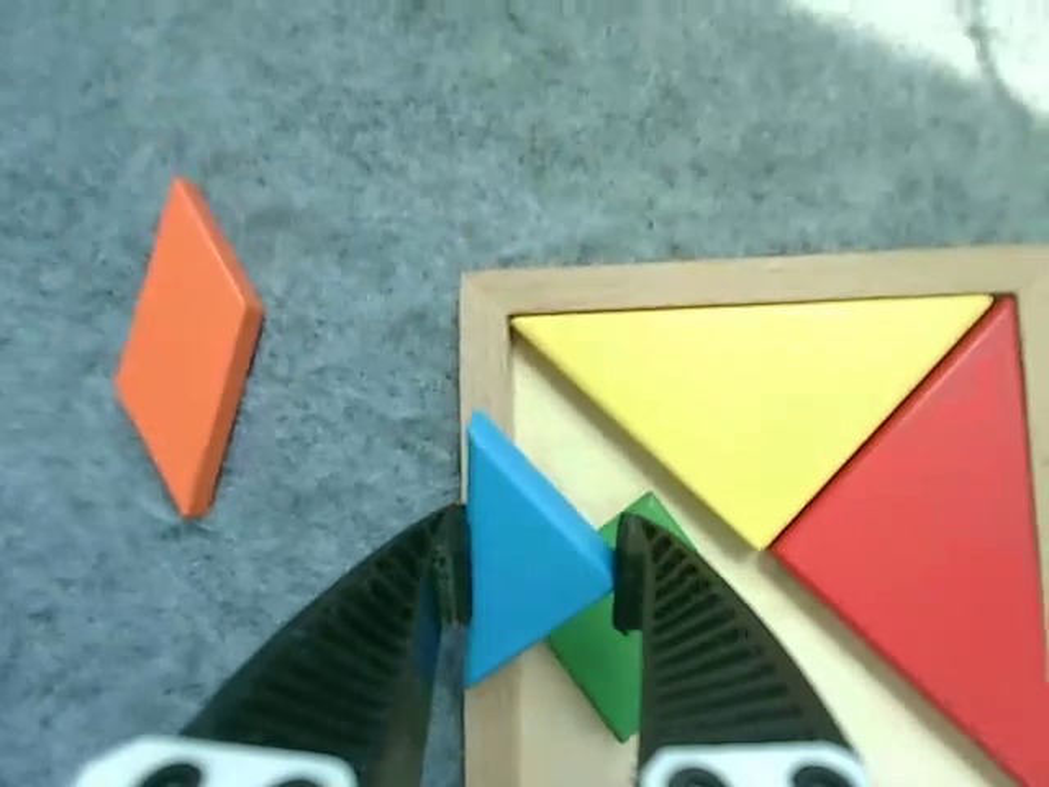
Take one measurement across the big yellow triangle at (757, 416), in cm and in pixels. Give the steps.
True size: about 4.8 cm
Edge pixels: (752, 306), (763, 548)
Apparent size = sqrt((763 - 752)^2 + (548 - 306)^2) = 242 px
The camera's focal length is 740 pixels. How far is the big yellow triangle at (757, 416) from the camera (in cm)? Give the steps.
Distance from the camera = focal length * true size / apparent size = 740 * 4.8 / 242 = 14.7 cm
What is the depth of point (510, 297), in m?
0.15
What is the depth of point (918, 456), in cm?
14.3
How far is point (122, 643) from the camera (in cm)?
16.6
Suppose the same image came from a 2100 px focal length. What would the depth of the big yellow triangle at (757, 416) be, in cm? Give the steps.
Distance from the camera = focal length * true size / apparent size = 2100 * 4.8 / 242 = 41.7 cm
